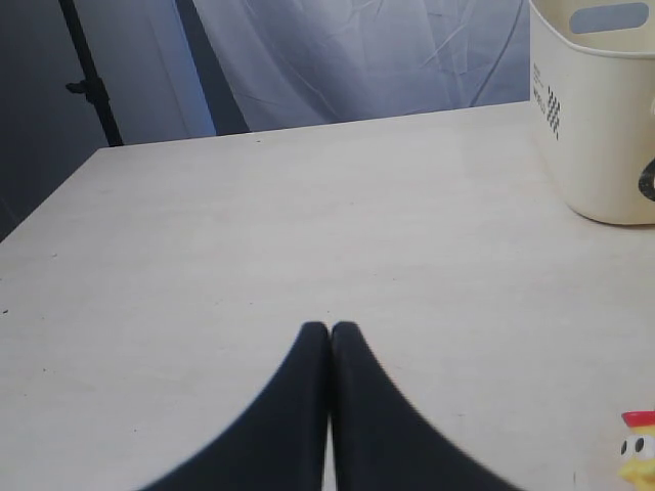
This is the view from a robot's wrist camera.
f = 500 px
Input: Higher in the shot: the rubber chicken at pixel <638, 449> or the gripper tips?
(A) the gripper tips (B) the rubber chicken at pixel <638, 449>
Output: A
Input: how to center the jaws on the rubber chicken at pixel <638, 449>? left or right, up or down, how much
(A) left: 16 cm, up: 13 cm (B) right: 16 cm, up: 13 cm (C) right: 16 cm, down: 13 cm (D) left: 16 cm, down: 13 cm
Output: C
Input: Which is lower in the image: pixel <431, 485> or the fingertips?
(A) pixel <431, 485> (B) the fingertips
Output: A
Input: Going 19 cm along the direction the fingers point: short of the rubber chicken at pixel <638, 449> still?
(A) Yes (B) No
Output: B
